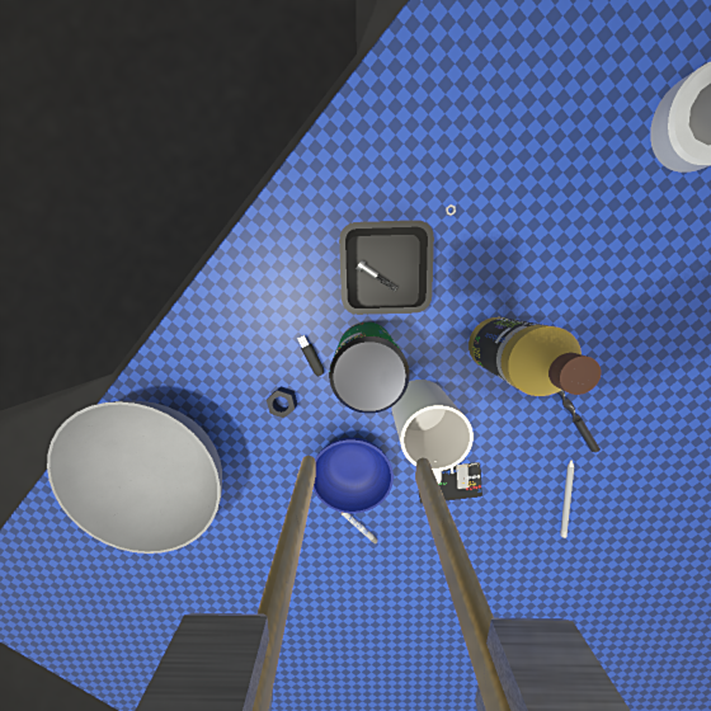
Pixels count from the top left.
- camera depth of the plug at (x=311, y=357): 13.3 inches.
- the nut at (x=278, y=408) or the can at (x=368, y=370) farther away: The nut.
- the bottle at (x=533, y=357) vs the mug at (x=432, y=427) nearer: The bottle.
- measured depth of the tray at (x=392, y=262): 12.6 inches.
- the bowl at (x=352, y=475) range from camera: 15.0 inches.
- the plug at (x=311, y=357) → the spot at pixel (x=424, y=210) length: 8.2 inches.
- the bolt at (x=375, y=274) camera depth: 12.4 inches.
- more remote of the spot at pixel (x=103, y=448) and the spot at pixel (x=465, y=106): The spot at pixel (x=103, y=448).
